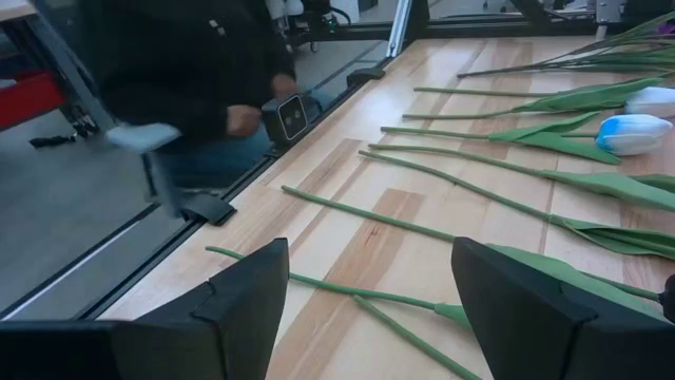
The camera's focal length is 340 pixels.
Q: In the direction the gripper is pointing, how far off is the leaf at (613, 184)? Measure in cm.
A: 15
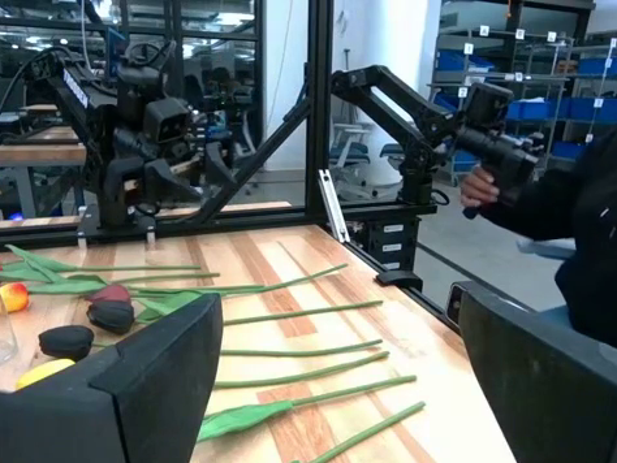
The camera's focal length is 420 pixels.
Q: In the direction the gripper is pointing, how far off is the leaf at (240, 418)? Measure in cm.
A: 18
